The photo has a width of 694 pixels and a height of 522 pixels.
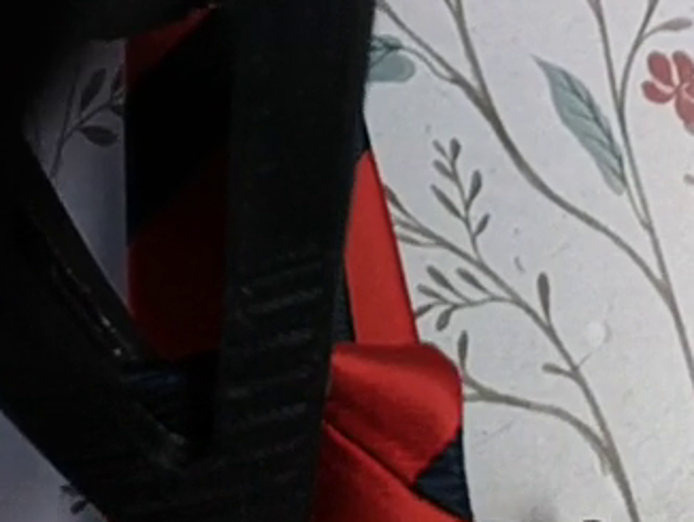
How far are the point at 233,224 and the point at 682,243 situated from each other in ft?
0.295

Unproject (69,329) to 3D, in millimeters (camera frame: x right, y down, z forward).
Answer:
(-24, 6, 60)

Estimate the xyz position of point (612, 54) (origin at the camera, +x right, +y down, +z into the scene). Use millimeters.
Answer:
(51, -38, 127)

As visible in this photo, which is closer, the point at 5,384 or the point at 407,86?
the point at 5,384

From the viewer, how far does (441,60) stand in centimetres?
12.8

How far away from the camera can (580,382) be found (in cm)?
11.1

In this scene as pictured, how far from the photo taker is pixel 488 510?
10.6 centimetres

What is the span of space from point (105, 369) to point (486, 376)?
66 mm

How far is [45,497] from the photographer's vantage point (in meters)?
0.108

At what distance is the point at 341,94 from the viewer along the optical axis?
53 mm

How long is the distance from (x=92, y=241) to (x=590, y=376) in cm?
8.6

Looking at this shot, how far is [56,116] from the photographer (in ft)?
0.419

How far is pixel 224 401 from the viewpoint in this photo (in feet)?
0.207

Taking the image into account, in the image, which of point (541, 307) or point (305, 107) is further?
point (541, 307)

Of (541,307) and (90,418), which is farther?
(541,307)

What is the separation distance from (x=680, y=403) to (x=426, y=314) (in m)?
0.045

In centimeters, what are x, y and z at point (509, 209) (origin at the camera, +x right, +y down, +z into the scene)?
(2.7, -0.8, 11.9)

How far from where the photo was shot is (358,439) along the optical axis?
0.073 metres

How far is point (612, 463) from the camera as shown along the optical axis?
107mm

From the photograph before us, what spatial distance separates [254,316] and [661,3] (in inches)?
4.51

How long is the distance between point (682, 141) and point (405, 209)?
0.174ft
